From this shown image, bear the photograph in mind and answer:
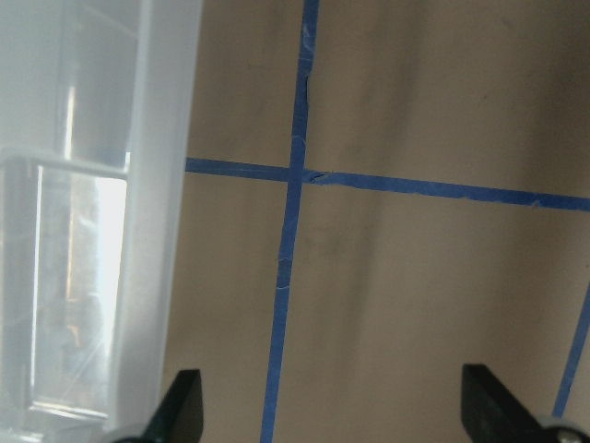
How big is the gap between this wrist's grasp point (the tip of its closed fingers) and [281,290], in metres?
0.16

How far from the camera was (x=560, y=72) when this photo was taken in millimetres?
290

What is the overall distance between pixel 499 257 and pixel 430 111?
0.399 feet

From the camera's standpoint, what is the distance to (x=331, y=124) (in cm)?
29.2

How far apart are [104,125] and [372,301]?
0.23 m

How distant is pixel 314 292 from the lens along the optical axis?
32.0 cm

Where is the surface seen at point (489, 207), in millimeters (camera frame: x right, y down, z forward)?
(140, -10, 310)

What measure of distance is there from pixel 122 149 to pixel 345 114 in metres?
0.15

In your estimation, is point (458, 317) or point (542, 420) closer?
point (458, 317)

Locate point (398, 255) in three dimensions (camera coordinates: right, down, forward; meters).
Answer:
(0.075, 0.025, 0.316)

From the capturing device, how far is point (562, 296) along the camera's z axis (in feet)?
1.08

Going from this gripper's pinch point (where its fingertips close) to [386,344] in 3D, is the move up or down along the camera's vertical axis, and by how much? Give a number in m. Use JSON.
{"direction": "down", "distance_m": 0.038}

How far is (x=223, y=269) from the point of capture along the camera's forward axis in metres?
0.31

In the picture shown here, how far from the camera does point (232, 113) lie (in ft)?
0.94

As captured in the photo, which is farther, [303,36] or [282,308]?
[282,308]

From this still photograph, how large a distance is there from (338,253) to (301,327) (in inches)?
2.53

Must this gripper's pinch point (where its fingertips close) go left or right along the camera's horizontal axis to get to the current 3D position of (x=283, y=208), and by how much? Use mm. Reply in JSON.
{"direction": "left", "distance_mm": 21}

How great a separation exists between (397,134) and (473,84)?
0.197 ft

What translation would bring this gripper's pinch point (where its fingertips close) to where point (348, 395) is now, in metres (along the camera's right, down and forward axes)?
(0.030, 0.081, 0.181)

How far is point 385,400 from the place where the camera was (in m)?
0.34

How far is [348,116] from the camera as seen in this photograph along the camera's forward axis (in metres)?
0.29

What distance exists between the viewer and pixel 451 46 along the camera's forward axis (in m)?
0.28

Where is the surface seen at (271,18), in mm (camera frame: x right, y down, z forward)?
(-16, -130, 276)

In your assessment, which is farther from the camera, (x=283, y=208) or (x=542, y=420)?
(x=542, y=420)

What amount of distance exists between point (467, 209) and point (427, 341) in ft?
0.35

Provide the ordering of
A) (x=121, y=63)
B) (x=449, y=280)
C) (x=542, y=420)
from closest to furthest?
(x=121, y=63) → (x=449, y=280) → (x=542, y=420)

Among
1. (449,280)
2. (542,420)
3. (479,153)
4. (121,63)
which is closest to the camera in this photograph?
(121,63)
